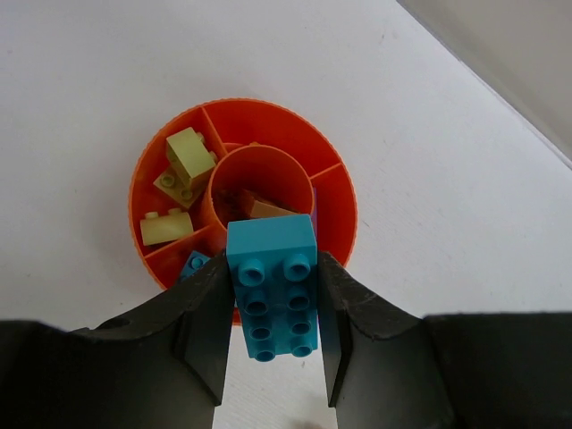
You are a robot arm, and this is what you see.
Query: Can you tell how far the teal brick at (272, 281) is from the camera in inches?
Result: Roughly 5.2in
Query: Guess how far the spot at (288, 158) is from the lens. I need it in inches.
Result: Roughly 8.3in
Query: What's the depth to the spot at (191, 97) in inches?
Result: Roughly 12.7in
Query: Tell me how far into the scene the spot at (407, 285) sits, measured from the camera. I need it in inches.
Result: Roughly 14.0in
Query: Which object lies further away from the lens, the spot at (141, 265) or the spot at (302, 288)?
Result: The spot at (141, 265)
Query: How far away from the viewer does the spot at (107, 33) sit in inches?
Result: Roughly 12.2in
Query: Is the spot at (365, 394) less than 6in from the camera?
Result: Yes
